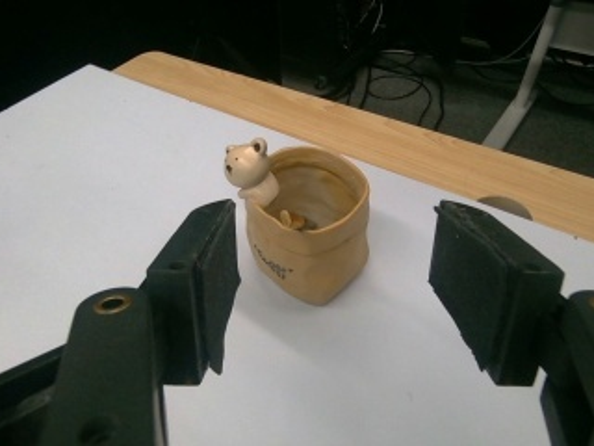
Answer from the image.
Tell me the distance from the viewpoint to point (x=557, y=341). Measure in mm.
Around 69 mm.
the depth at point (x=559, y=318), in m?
Approximately 0.07 m.
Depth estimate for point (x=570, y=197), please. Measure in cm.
It's roughly 34 cm from the lens.
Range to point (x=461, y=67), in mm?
I'd say 1767 mm.
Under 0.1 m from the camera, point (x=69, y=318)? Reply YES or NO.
NO.
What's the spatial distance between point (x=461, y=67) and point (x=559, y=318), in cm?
I get 196 cm.
